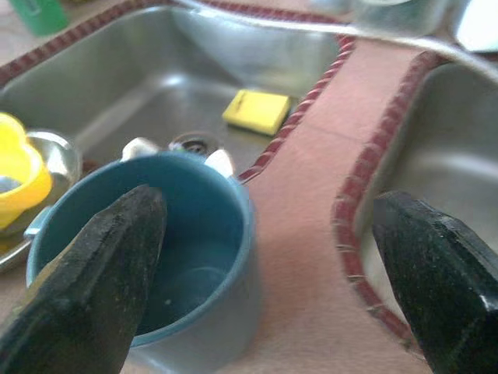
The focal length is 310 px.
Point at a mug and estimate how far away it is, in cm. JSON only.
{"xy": [201, 315], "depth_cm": 9.7}
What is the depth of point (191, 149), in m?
0.526
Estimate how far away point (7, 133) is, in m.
0.237
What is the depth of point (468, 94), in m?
0.352
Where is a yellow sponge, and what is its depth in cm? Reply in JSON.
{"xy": [257, 111], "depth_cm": 51.5}
